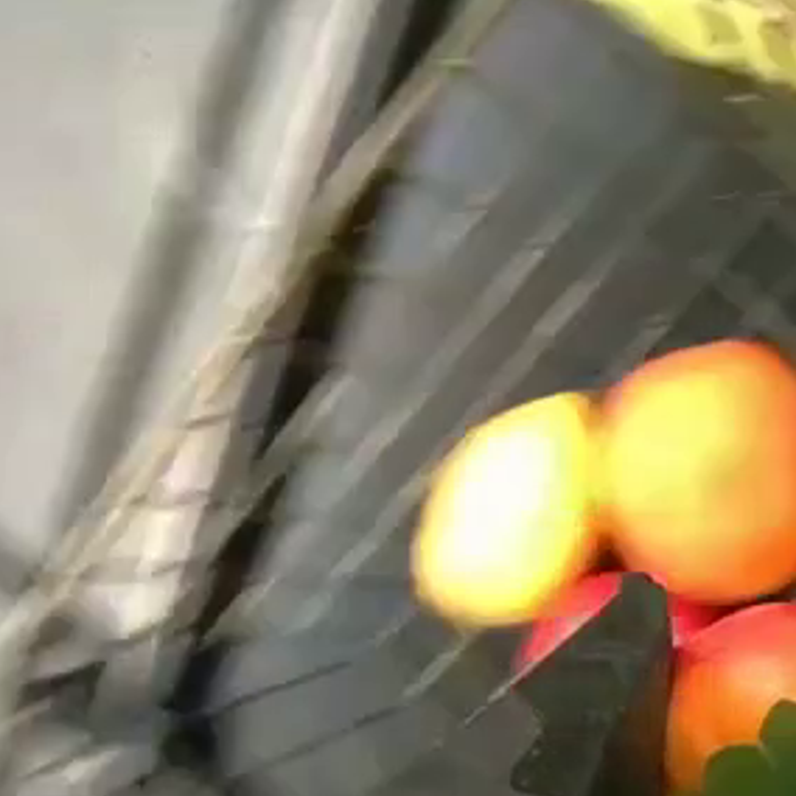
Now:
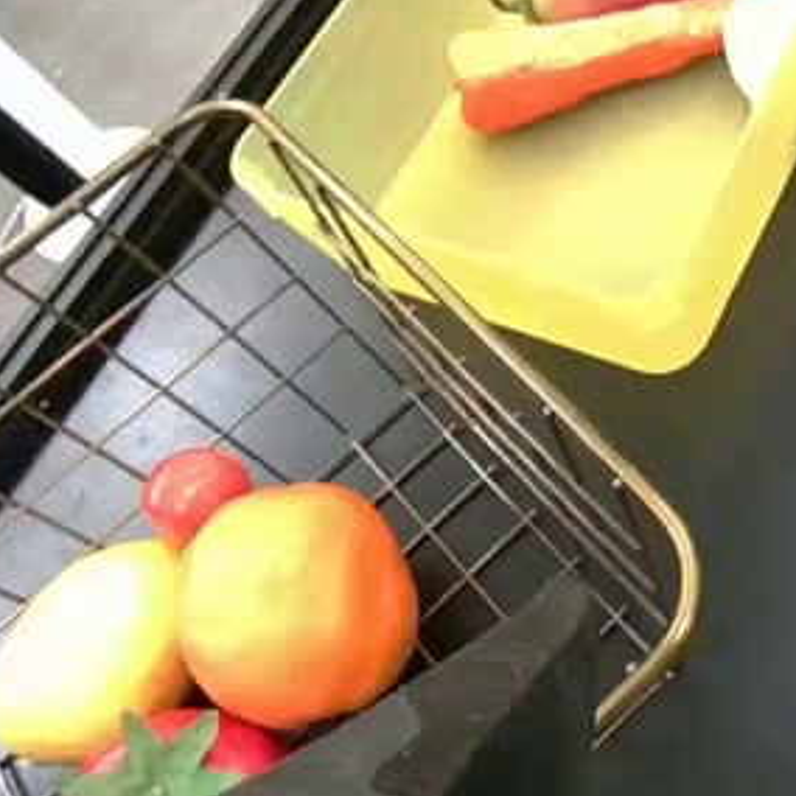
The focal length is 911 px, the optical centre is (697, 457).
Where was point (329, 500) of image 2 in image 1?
[753, 375]
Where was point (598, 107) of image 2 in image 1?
out of view
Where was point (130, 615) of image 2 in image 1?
[550, 489]
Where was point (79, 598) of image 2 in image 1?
[498, 473]
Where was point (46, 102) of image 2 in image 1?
out of view
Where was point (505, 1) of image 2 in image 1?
out of view
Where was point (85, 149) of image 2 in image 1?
out of view
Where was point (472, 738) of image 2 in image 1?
on the gripper
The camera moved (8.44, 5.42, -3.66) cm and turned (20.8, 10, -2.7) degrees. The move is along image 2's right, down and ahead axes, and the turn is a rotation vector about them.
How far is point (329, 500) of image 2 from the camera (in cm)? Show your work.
Same point in image 1: (753, 375)
Lens distortion: small
With the camera's turn undone = (753, 375) rotated by (-20.8, -10, 2.7) degrees = (587, 712)
Shift in x = 587 - 329 = 258 px
Pixels from centre = 587 - 697 = -110 px
Depth = (focal length * move right - pixels from centre * move ahead) / shift = (911 * 8.44 - (-110) * (-3.66)) / 258 = (7688.84 - 402.6) / 258 = 7286.24 / 258 = 28.2 cm
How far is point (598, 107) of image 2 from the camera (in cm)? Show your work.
Same point in image 1: out of view, so can't triangulate
Depth: about 40.0 cm
